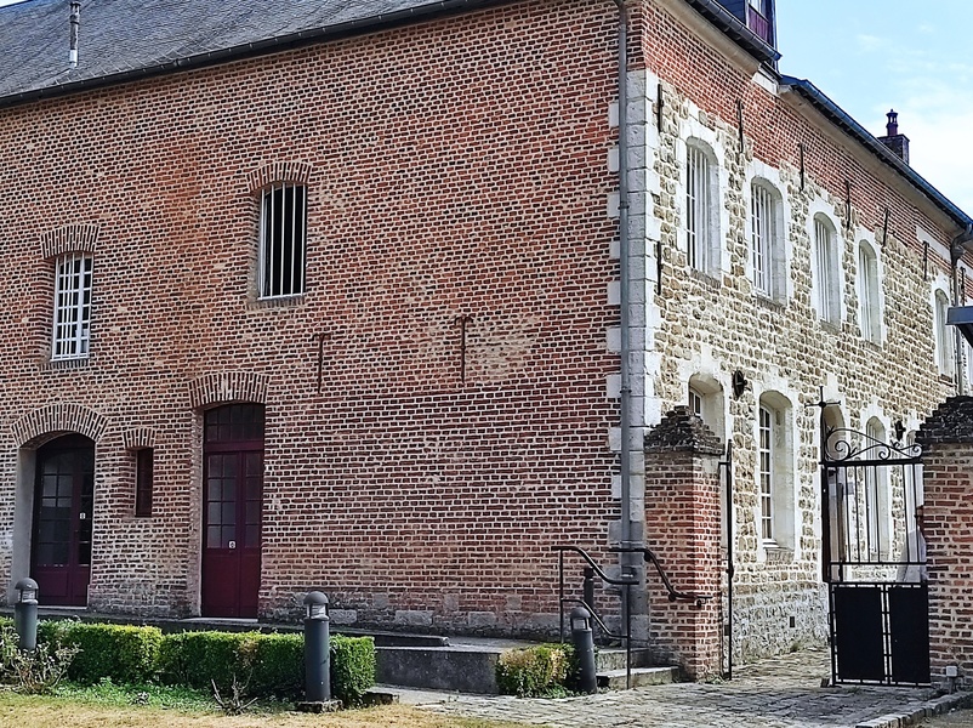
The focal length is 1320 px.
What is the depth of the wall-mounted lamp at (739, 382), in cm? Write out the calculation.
Endpoints: (735, 369), (740, 397)
Physical span ~ 32.4 cm
Apparent span = sqrt((740 - 735)**2 + (397 - 369)**2) = 28 px
Distance from the camera = focal length * physical span / apparent span = 1320 * 32.4 / 28 = 1527.4 cm
